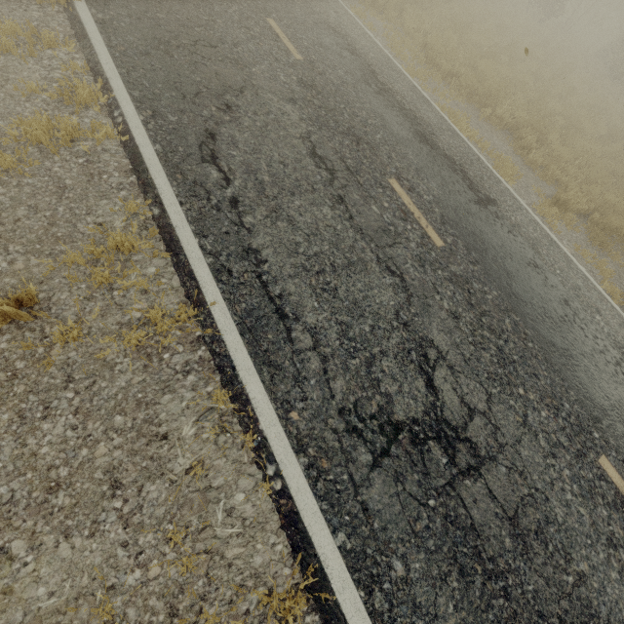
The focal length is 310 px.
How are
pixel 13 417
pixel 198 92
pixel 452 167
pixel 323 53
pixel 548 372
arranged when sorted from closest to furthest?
pixel 13 417 → pixel 548 372 → pixel 198 92 → pixel 452 167 → pixel 323 53

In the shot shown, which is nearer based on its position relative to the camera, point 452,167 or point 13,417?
point 13,417

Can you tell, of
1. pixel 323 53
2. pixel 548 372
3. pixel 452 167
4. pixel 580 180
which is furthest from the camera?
pixel 580 180

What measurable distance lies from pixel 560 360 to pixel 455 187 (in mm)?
3598

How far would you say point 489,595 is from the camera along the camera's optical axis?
111 inches

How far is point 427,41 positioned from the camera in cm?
1036

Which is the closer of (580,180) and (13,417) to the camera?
(13,417)

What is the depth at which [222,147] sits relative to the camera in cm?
450

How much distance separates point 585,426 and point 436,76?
9961 millimetres

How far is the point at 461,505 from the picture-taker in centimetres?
313

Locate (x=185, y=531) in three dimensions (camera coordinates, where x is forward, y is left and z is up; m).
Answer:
(2.51, 1.02, -1.77)

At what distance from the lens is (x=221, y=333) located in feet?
10.6

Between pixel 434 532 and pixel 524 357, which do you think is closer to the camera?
pixel 434 532

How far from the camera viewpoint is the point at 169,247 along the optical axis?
11.8ft

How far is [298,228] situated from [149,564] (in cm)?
370

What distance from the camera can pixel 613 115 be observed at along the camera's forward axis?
47.5 feet

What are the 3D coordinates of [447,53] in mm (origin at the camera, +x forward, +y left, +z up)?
(9734, -4213, 8076)

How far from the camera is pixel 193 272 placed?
3.48 meters

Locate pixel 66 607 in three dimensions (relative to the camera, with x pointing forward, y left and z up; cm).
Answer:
(212, 166, -201)

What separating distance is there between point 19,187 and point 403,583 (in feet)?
18.0

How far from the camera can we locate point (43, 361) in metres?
2.61

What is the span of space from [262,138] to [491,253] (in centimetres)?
427

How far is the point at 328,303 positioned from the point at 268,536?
2373mm
